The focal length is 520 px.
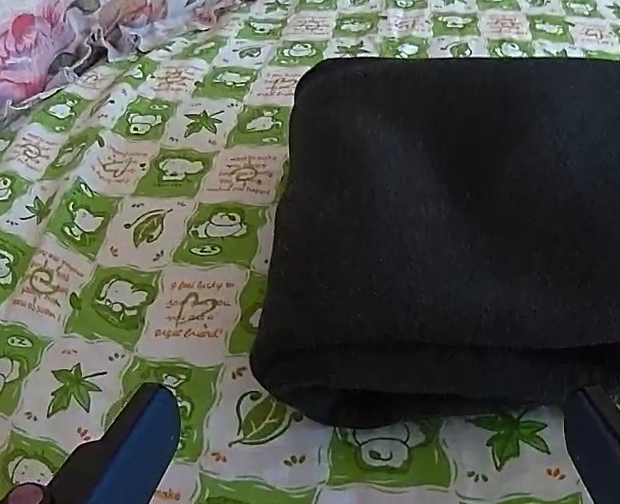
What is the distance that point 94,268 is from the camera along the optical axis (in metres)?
0.24

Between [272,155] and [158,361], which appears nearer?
[158,361]

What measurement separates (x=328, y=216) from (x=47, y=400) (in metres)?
0.14

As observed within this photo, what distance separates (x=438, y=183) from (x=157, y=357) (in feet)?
0.43

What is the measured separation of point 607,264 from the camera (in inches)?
5.66

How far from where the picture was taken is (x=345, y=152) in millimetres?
187

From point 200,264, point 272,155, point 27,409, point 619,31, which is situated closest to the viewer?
point 27,409

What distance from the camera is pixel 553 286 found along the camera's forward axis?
14.2cm

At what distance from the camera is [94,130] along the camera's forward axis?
317 mm

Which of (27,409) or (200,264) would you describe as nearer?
(27,409)

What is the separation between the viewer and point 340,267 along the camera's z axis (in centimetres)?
15.3

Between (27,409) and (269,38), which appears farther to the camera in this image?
(269,38)

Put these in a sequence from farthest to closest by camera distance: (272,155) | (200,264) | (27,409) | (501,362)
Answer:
1. (272,155)
2. (200,264)
3. (27,409)
4. (501,362)

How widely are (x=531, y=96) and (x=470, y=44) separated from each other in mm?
211

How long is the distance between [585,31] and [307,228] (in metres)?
0.37

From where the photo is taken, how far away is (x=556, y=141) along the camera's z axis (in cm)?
17.3

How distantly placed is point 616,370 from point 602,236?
4.5cm

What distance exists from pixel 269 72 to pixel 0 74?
221mm

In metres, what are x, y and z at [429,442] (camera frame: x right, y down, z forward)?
(0.039, 0.065, 0.163)

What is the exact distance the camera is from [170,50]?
40.5 cm

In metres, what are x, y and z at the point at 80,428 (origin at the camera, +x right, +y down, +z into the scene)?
(-0.090, 0.067, 0.177)

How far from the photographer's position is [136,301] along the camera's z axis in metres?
0.23

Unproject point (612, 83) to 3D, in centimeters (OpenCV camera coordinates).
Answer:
(12.9, -7.4, 18.7)
